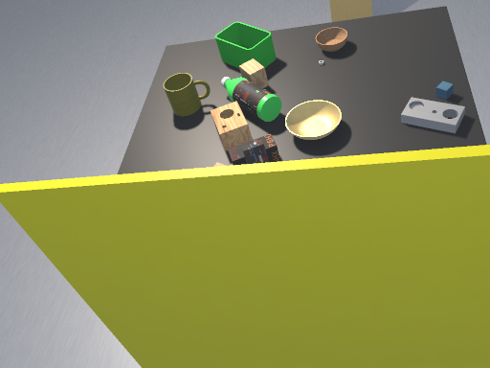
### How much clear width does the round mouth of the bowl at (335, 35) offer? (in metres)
0.083 m

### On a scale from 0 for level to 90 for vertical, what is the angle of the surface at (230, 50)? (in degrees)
90 degrees

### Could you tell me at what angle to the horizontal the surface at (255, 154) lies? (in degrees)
71 degrees

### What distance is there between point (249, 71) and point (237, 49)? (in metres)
0.106 m

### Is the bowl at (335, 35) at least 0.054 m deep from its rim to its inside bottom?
no

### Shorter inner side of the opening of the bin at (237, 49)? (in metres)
0.085 m

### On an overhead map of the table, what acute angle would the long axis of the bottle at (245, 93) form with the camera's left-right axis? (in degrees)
52 degrees

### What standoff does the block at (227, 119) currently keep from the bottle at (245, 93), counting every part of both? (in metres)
0.012 m

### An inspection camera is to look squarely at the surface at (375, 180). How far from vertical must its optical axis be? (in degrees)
90 degrees

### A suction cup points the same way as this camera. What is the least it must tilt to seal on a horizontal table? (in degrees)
45 degrees

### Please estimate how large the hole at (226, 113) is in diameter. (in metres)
0.035 m

